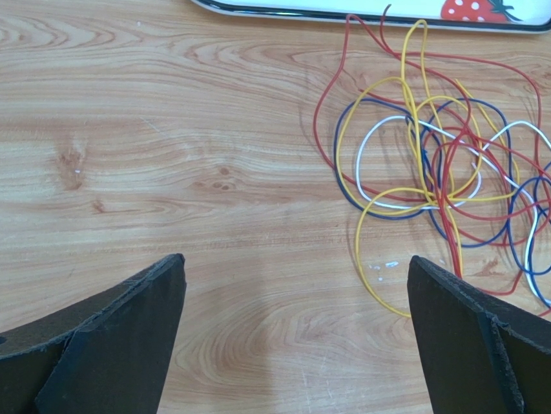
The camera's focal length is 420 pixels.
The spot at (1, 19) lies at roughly 286 millimeters from the camera.
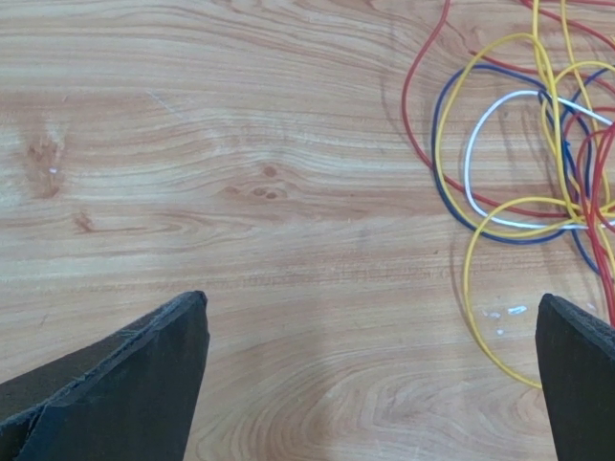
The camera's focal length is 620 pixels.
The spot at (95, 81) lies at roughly 281 millimeters from the camera.
